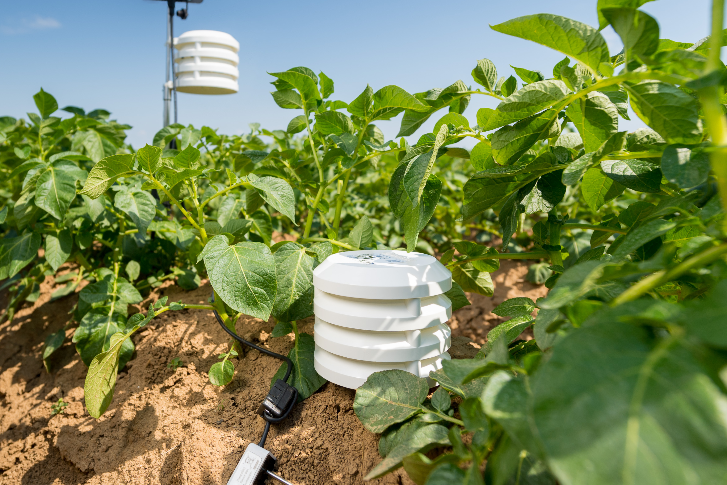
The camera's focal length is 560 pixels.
Quick one: is the stacked white louvered sensor housing at <381, 315> under 5 centimeters wide? Reply YES or NO. Answer: NO.
The white plastic louver disc at <382, 275>, length end to end? Answer: It measures roughly 10.2 centimeters.
